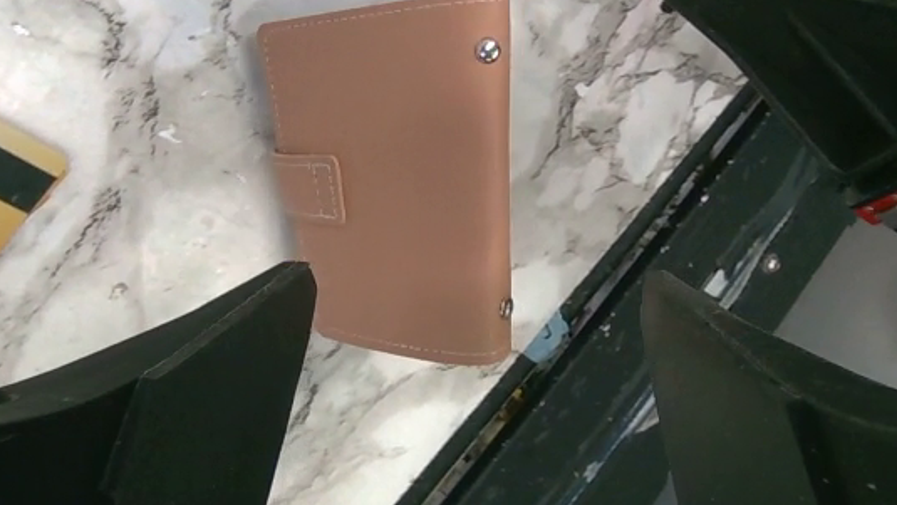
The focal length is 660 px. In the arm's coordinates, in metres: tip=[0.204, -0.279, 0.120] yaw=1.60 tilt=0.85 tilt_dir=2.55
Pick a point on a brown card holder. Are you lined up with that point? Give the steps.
Brown card holder: pixel (388, 94)
Where the gripper would land if lowered vertically: (376, 234)
Error right in the image ≈ 0.003 m
Error up in the image ≈ 0.041 m
Image right, in the arm's axes = (cos(yaw), sin(yaw)) = (cos(1.60), sin(1.60)) = (-0.029, 1.000)
Image up, in the arm's axes = (-sin(yaw), cos(yaw)) = (-1.000, -0.029)
Move = error right * image right + error up * image up = 0.003 * (-0.029, 1.000) + 0.041 * (-1.000, -0.029) = (-0.041, 0.002) m
Target = tip + move = (0.204, -0.279) + (-0.041, 0.002) = (0.163, -0.277) m
Distance to move = sqrt((-0.041)^2 + 0.002^2) = 0.041 m
Lined up (within 0.02 m)? 0.041 >= 0.02, so no
